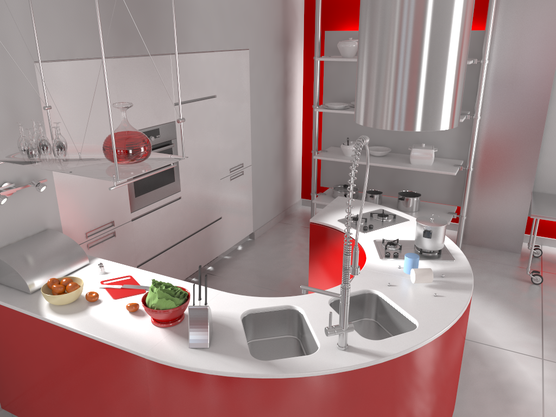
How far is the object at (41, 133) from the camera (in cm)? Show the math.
Endpoints: (33, 120), (38, 142)
Real span ≈ 11.5 cm
Span in the image = √((38 - 33)² + (142 - 120)²) = 23 px
Focal length ≈ 480 px
Depth = focal length · real span / span in the image = 480 · 11.5 / 23 = 240.0 cm
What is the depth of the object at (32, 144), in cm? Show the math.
Endpoints: (28, 129), (37, 159)
Real span ≈ 14.5 cm
Span in the image = √((37 - 28)² + (159 - 129)²) = 31 px
Depth = focal length · real span / span in the image = 480 · 14.5 / 31 = 224.5 cm
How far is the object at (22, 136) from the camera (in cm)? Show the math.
Endpoints: (21, 124), (19, 151)
Real span ≈ 13.8 cm
Span in the image = √((21 - 19)² + (151 - 124)²) = 27 px
Depth = focal length · real span / span in the image = 480 · 13.8 / 27 = 245.3 cm
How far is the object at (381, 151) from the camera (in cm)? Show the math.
Endpoints: (369, 150), (391, 150)
Real span ≈ 23.9 cm
Span in the image = 391 - 369 = 22 px
Depth = focal length · real span / span in the image = 480 · 23.9 / 22 = 521.5 cm
